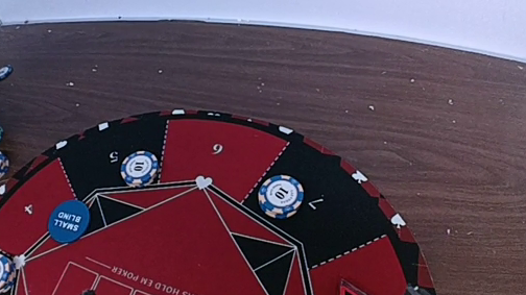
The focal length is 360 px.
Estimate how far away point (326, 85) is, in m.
0.432
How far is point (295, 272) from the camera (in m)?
0.276
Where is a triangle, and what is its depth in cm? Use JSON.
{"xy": [275, 274], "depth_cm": 27.6}
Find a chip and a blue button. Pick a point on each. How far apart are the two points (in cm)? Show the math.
Chip: at (281, 193), depth ≈ 31.8 cm
Blue button: at (70, 219), depth ≈ 31.5 cm
Difference across the image ≈ 20.9 cm
Depth difference = 31.8 - 31.5 = 0.3 cm
Straight-line distance = sqrt(difference across the image^2 + depth difference^2) = sqrt(20.9^2 + 0.3^2) = 20.9 cm
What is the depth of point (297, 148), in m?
0.364
